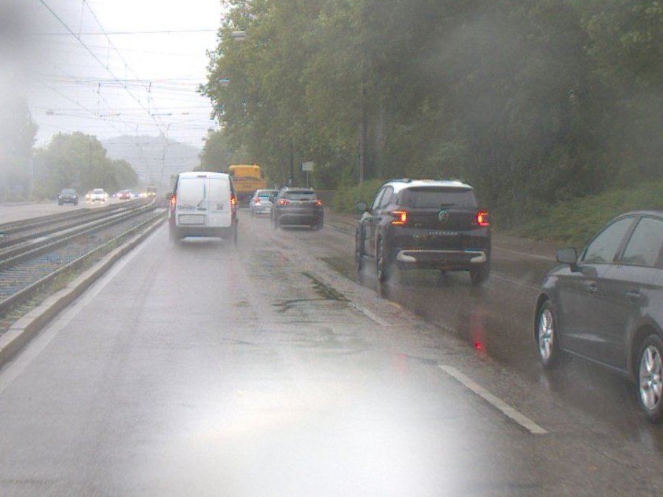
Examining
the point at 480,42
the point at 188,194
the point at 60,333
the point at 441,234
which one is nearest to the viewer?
the point at 60,333

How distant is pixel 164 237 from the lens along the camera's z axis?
30.7m

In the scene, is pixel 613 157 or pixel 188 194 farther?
pixel 613 157

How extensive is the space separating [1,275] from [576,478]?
1840cm

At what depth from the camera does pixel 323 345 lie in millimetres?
11870

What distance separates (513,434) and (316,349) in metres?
3.81

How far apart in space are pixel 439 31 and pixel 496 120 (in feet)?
15.8

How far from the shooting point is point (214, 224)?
31.0m

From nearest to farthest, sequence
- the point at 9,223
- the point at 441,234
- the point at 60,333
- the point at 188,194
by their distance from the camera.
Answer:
the point at 60,333, the point at 441,234, the point at 188,194, the point at 9,223

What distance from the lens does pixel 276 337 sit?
41.4ft

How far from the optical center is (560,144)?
3395cm

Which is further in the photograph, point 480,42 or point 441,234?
point 480,42

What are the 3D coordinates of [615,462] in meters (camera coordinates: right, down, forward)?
(1.58, 1.13, 7.29)

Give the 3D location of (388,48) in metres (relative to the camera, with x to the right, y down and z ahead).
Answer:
(1.78, -6.00, 39.89)

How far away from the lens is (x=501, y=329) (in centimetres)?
1962

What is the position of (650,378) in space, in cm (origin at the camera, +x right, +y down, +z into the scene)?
(192, 74, 789)

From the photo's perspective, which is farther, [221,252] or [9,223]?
[9,223]

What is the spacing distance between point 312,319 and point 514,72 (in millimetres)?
24840

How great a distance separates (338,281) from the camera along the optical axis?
64.8ft

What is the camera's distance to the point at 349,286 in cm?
1907

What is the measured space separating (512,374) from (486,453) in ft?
11.0

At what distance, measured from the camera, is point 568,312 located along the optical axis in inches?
430

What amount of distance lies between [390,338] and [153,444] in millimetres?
5697
